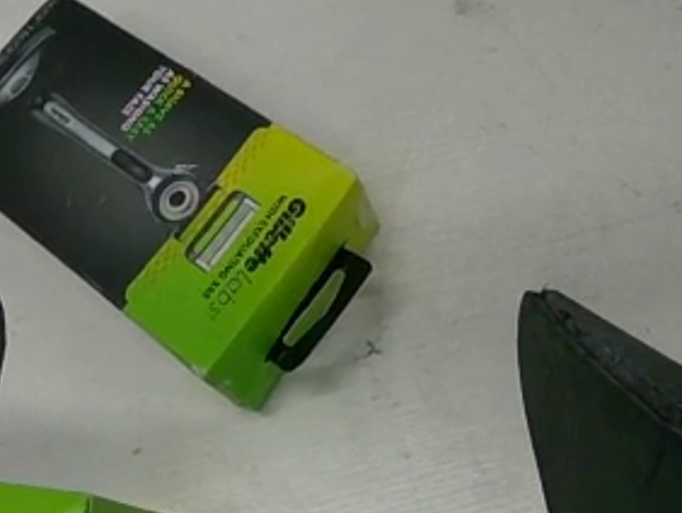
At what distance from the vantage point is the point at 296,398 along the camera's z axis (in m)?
0.396

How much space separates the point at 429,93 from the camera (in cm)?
43.4

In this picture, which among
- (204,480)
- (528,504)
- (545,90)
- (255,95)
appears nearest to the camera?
(528,504)

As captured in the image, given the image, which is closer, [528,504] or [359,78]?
[528,504]

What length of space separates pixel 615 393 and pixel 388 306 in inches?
11.57

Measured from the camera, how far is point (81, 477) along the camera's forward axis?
40.2 centimetres

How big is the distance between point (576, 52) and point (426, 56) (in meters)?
0.067

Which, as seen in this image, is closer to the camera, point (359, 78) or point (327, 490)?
point (327, 490)

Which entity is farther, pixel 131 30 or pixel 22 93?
pixel 131 30

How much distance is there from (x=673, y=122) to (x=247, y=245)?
0.188 metres

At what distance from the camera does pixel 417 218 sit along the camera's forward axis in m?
0.413

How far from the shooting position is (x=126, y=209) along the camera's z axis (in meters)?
0.381

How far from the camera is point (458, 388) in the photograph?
15.13 inches

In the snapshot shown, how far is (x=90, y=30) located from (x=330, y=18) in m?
0.116

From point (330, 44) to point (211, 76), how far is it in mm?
60

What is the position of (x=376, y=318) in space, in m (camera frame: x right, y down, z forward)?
(0.014, 0.025, 0.402)

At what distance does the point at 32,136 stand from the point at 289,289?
0.135 meters

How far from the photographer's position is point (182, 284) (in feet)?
1.198

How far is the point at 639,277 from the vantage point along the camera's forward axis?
385 mm

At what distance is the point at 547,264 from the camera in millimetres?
395

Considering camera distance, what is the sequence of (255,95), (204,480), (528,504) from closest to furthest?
(528,504)
(204,480)
(255,95)

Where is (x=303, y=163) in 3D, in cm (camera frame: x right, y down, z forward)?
(-1.5, -3.7, 37.2)

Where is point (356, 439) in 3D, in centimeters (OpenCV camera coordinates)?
(0.6, 7.2, 38.6)
